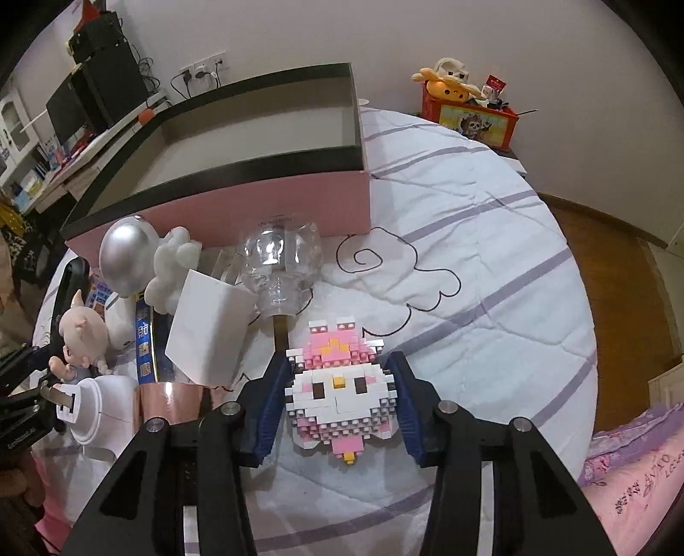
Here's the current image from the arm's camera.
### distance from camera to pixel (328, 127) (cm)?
23.0 cm

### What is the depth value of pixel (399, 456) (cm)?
9.5 cm

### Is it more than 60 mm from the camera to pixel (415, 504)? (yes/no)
Yes

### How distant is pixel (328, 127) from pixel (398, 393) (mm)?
249 mm

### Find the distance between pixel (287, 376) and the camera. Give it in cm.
10.6 cm

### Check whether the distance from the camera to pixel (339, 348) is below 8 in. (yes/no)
Yes

